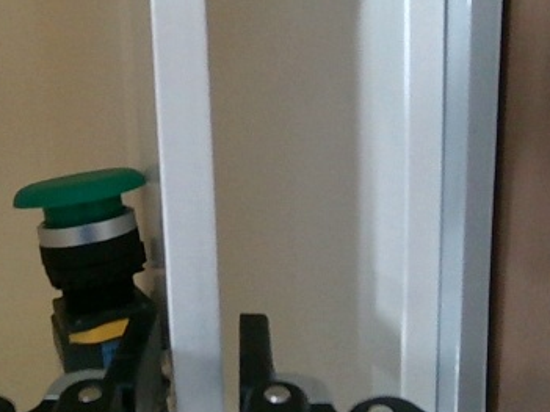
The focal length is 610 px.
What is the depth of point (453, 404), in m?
0.175
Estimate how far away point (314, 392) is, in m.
0.234
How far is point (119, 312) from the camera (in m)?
0.173
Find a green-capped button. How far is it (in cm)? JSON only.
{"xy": [83, 198], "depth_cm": 17.6}
